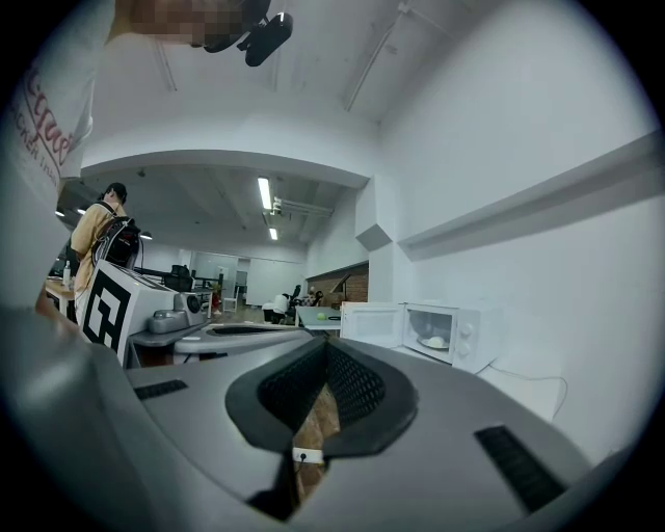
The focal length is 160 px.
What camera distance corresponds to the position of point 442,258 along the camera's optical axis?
37.71 inches

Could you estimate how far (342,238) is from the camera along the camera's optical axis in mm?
2721

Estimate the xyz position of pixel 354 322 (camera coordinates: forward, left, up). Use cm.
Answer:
(74.0, -11.6, -30.0)

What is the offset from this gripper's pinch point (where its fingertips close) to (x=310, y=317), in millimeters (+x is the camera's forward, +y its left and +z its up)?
(1607, 234, -577)

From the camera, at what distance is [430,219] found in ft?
2.966

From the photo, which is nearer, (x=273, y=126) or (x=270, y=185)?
(x=273, y=126)

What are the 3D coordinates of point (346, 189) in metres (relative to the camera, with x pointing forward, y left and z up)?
(2.815, -0.288, 1.376)

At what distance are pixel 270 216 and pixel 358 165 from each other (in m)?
3.412

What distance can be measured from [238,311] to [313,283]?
108.03 inches

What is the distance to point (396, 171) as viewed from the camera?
128.7 cm

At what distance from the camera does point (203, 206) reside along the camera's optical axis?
3.853 m

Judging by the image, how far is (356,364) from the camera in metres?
0.075

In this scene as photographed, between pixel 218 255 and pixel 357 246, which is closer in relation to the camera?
pixel 357 246

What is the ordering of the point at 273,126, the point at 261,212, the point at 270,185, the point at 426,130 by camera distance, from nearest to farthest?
1. the point at 426,130
2. the point at 273,126
3. the point at 270,185
4. the point at 261,212

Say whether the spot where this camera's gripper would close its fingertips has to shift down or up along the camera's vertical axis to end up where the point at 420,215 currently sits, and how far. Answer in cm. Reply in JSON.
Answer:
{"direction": "up", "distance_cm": 38.0}

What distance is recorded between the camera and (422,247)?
1149 millimetres

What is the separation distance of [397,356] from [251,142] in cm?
168.7

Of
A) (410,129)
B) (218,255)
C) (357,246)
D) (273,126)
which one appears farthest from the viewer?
(218,255)

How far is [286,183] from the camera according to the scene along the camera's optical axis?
2.962m

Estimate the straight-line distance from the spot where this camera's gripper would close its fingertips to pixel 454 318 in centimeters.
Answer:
68.3

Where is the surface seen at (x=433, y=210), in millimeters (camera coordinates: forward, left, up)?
(877, -658, 332)

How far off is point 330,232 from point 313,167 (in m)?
2.145

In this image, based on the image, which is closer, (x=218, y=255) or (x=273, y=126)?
(x=273, y=126)

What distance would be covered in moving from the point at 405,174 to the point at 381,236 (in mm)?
580

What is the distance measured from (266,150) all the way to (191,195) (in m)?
4.010

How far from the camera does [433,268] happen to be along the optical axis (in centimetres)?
101.8

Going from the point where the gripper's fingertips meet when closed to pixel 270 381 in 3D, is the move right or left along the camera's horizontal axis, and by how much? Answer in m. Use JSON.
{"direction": "left", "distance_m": 0.020}
